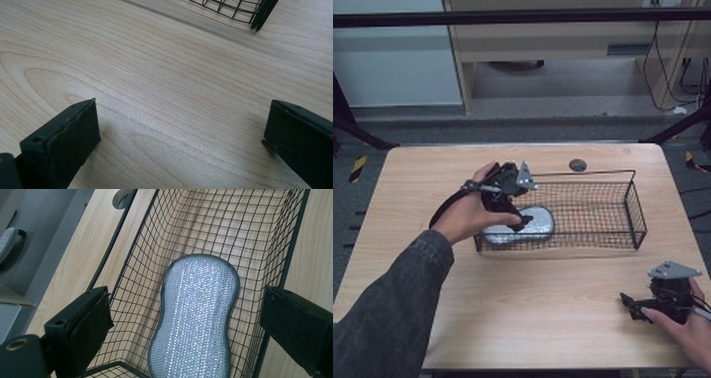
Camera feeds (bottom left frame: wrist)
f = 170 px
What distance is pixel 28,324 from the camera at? 116.7 cm
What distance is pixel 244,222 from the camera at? 23.7 cm
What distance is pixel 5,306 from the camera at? 105.5 cm
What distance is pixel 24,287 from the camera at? 128.6 cm
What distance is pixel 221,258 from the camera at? 23.7 cm
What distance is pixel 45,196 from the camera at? 147.7 cm
